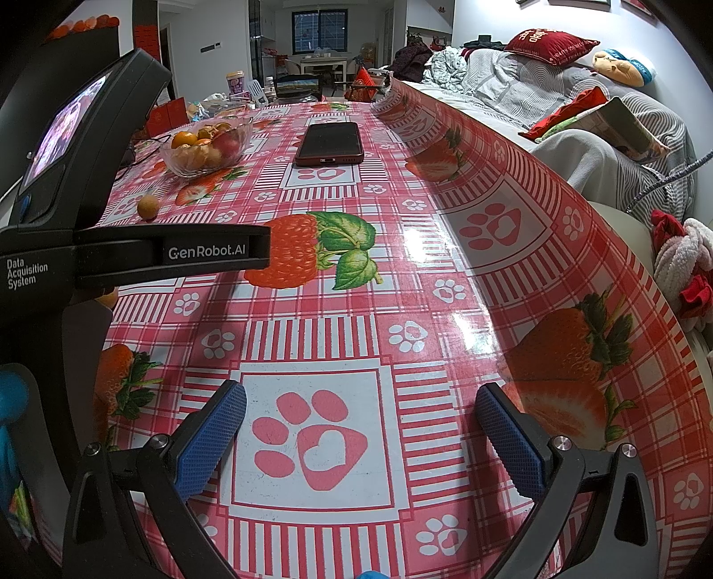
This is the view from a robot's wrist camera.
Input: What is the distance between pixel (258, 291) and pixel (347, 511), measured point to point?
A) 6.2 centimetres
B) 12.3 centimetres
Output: B
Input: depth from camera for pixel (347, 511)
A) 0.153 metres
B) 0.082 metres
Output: B
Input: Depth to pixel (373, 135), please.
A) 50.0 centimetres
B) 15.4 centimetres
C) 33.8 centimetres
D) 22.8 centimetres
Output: C
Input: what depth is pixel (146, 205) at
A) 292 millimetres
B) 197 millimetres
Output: B
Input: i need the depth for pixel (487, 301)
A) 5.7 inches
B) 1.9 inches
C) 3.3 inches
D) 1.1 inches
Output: A
